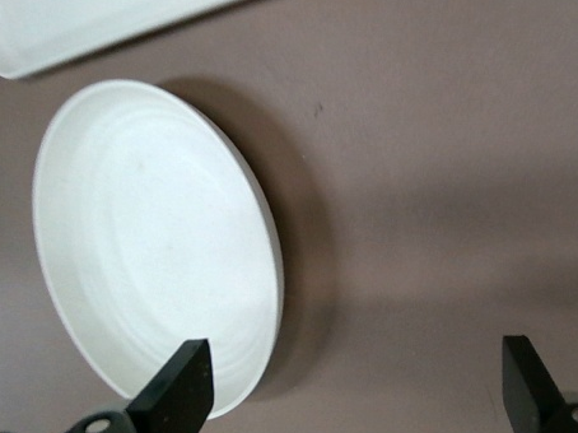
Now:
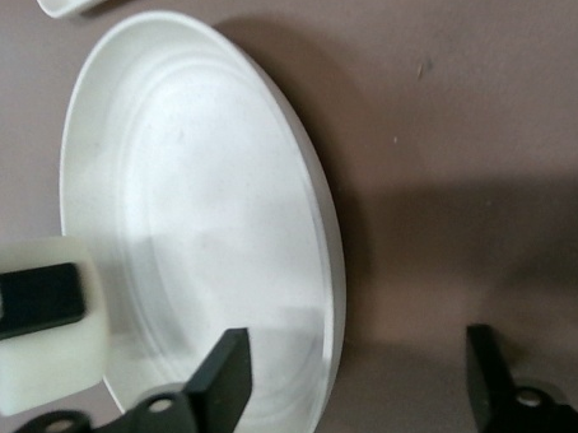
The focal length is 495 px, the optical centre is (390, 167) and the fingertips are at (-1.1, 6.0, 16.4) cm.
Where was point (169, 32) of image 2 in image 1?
[127, 94]
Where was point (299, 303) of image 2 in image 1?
[252, 284]
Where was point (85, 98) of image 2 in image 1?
[55, 146]
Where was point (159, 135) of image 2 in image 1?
[121, 168]
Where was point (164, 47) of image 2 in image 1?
[122, 103]
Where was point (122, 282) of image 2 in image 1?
[96, 284]
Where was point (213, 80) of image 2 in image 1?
[165, 124]
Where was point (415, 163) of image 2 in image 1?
[318, 172]
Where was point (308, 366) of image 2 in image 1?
[261, 322]
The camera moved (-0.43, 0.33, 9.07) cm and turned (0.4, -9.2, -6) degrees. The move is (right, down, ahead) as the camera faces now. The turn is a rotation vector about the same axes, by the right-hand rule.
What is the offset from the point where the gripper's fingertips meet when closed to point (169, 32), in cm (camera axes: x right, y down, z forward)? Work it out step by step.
Same point in image 1: (127, 94)
Lens distortion: small
Corrected for the turn = (127, 94) rotated by (-0.4, 9.2, 6) degrees = (230, 81)
Disparity in x = 230 - 169 = 61 px
Pixels from centre = 230 - 390 = -160 px
Depth = (focal length · move right - pixels from centre · move ahead) / disparity = (495 · (-0.43) - (-160) · 9.07) / 61 = (-212.85 - (-1451.2)) / 61 = 1238.35 / 61 = 20.3 cm
Right of the camera = (x - centre x) · depth / focal length = (169 - 390) · 20.3 / 495 = -9.1 cm
Down from the camera = (y - centre y) · depth / focal length = (32 - 167) · 20.3 / 495 = -5.5 cm
Offset = (right, down, depth) - fingertips = (-9.1, -5.5, 20.3) - (-1.1, 6.0, 16.4) = (-8.0, -11.5, 3.9) cm
Between the fingers? no
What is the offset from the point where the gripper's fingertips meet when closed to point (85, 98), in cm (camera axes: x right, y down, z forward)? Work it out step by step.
Same point in image 1: (55, 146)
Lens distortion: small
Corrected for the turn = (55, 146) rotated by (-0.4, 9.2, 6) degrees = (164, 123)
Disparity in x = 164 - 85 = 79 px
Pixels from centre = 164 - 390 = -226 px
Depth = (focal length · move right - pixels from centre · move ahead) / disparity = (495 · (-0.43) - (-226) · 9.07) / 79 = (-212.85 - (-2049.82)) / 79 = 1836.97 / 79 = 23.3 cm
Right of the camera ≈ -14.5 cm
Down from the camera ≈ -3.3 cm
Offset = (right, down, depth) - fingertips = (-14.5, -3.3, 23.3) - (-1.1, 6.0, 16.4) = (-13.4, -9.3, 6.9) cm
Between the fingers? no
